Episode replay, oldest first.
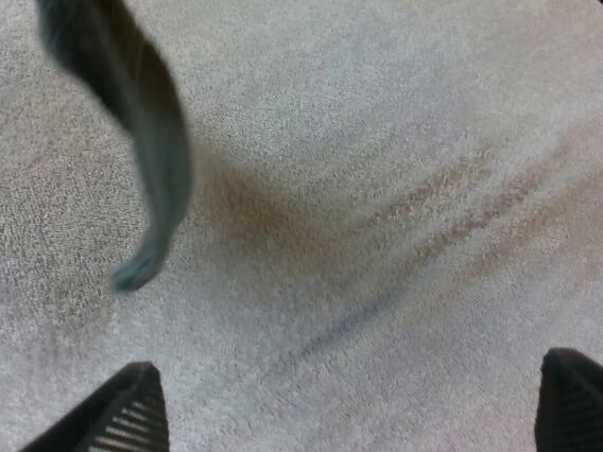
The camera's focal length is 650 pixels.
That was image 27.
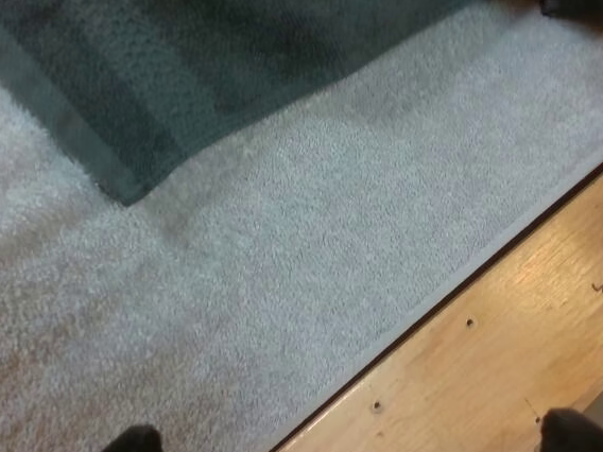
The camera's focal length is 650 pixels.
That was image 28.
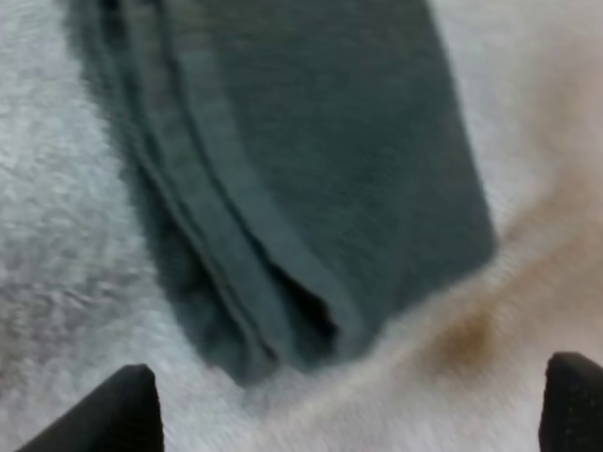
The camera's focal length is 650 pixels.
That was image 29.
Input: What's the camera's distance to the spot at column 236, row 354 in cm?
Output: 21.5 centimetres.
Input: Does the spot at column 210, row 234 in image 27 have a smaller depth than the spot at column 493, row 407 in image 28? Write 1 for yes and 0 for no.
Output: 0
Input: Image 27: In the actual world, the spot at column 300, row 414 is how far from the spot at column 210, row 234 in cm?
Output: 12.4 centimetres.
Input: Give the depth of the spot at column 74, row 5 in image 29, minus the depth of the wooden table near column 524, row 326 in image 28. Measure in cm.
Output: -15.6 centimetres.
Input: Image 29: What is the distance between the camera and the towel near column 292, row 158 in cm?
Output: 22.7 centimetres.
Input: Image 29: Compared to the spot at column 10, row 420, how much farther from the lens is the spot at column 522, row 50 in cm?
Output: 18.1 centimetres.
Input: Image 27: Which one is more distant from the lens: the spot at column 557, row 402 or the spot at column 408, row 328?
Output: The spot at column 408, row 328.
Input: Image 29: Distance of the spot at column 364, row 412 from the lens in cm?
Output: 25.6 centimetres.
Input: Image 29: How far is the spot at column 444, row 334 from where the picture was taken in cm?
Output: 29.3 centimetres.
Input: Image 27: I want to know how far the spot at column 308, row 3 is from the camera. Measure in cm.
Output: 53.1 centimetres.
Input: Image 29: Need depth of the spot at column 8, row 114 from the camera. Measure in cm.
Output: 18.0 centimetres.
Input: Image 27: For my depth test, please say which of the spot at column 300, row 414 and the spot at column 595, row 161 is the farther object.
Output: The spot at column 595, row 161.
